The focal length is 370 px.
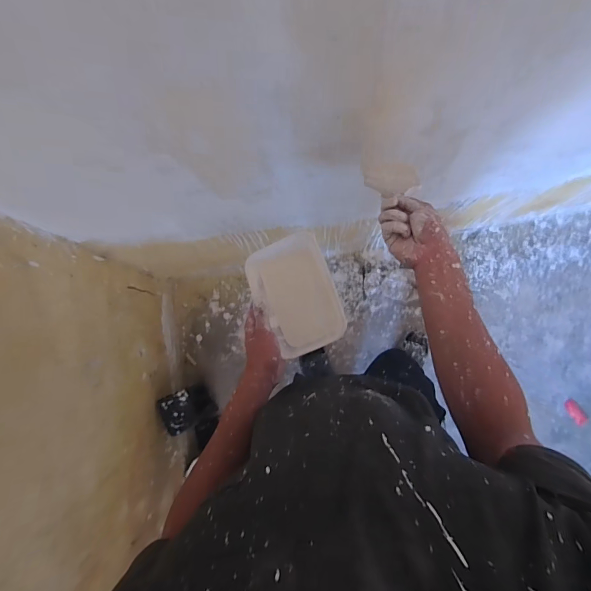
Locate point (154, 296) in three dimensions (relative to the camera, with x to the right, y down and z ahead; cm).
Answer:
(-50.0, 0.4, 132.2)

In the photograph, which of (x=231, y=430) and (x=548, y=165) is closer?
(x=231, y=430)

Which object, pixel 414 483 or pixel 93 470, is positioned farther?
pixel 93 470

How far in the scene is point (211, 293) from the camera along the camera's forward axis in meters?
1.554

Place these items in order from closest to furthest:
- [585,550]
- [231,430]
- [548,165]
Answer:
[585,550] → [231,430] → [548,165]

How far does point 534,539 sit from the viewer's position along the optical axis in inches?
8.27

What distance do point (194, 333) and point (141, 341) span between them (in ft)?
1.053

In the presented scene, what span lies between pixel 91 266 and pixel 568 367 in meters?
1.619

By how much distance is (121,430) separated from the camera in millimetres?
964

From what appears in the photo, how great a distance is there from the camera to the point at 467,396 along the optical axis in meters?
0.445

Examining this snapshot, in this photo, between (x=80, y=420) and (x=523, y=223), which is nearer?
(x=80, y=420)

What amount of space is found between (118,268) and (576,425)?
161.3cm

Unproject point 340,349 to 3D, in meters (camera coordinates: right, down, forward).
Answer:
(0.174, 0.207, 1.439)

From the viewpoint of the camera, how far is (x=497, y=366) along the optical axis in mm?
442

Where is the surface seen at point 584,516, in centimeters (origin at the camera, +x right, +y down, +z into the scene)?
(18.5, 14.1, 23.8)

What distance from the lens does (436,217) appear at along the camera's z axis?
1.642ft

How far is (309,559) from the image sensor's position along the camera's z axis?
213 mm

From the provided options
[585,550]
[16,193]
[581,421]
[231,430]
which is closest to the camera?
[585,550]

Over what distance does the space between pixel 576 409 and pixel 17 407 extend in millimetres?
1653

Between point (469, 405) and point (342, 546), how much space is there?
0.289m

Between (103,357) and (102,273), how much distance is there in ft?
0.749

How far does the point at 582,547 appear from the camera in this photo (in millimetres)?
214

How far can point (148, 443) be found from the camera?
1.094 metres
